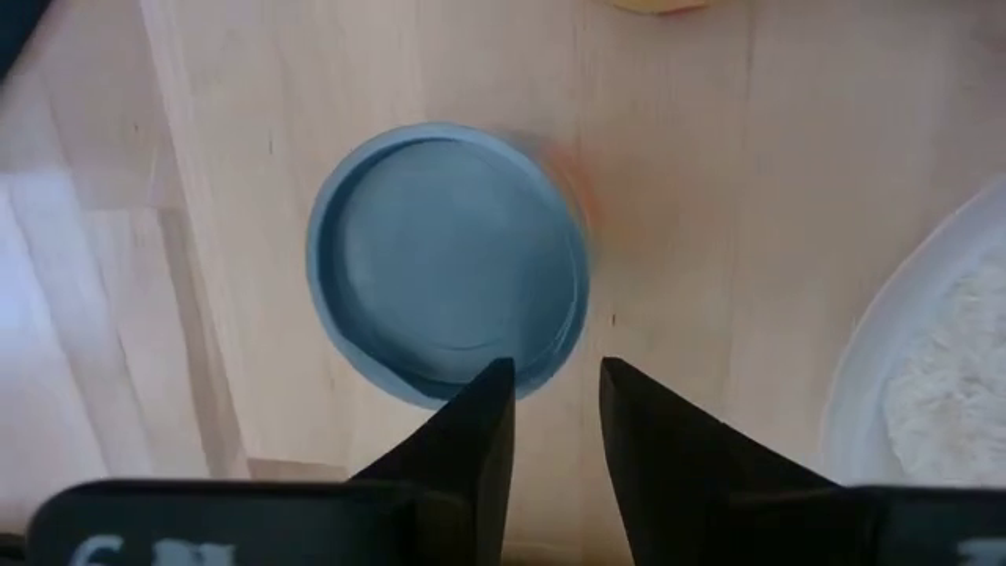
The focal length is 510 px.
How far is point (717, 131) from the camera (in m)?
0.14
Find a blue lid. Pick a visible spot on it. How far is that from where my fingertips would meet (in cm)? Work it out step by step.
Where the fingertips would meet: at (554, 377), depth ≈ 11.0 cm
Blue lid: at (448, 275), depth ≈ 12.0 cm
Forward = object depth − fingertip depth = 12.0 − 11.0 = 1.0 cm
Right of the fingertips ≈ -2.4 cm
Down from the fingertips ≈ -2.2 cm
Total distance = √(forward² + right² + down²) = √(1.0² + (-2.4)² + (-2.2)²) = 3.4 cm
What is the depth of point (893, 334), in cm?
15.0
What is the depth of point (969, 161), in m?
0.14
